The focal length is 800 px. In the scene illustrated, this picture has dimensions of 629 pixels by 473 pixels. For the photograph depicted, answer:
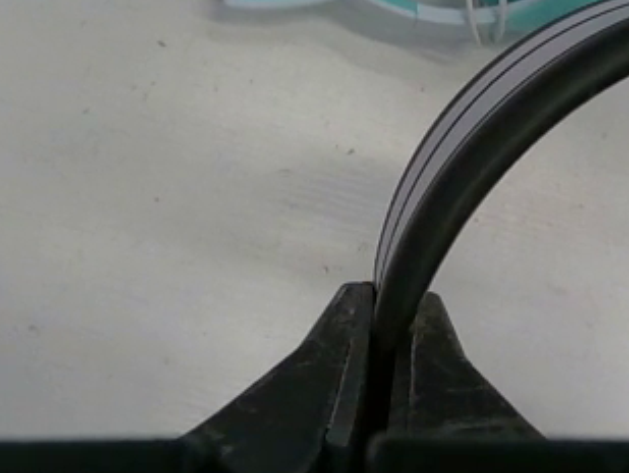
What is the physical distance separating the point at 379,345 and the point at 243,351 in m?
0.25

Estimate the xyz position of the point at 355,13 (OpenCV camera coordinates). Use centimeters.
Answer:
(1.9, -10.4, 37.0)

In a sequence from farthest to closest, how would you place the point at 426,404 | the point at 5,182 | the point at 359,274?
the point at 359,274
the point at 5,182
the point at 426,404

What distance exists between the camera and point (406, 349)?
0.11 m

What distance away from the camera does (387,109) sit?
37.3 centimetres

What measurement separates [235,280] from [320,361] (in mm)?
259

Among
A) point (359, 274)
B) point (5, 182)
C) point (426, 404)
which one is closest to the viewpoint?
point (426, 404)

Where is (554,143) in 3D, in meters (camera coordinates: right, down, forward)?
(0.120, -0.046, 0.389)

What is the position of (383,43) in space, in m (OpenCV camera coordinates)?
(0.033, -0.090, 0.373)

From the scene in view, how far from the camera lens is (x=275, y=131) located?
1.197ft

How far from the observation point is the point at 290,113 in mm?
366

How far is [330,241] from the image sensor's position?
0.37 meters

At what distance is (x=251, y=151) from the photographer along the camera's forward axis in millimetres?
363

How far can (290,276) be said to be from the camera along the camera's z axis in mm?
367

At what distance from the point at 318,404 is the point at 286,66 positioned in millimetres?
290

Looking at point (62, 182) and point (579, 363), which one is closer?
point (62, 182)

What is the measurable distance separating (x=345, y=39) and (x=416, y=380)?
293 mm

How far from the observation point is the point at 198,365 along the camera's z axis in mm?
361

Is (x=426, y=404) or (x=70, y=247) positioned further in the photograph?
(x=70, y=247)

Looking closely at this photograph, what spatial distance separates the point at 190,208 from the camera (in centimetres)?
35.9

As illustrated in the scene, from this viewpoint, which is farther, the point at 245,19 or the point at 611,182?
the point at 611,182

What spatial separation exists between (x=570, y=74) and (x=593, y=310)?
31.1 centimetres

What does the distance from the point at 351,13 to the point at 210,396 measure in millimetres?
184
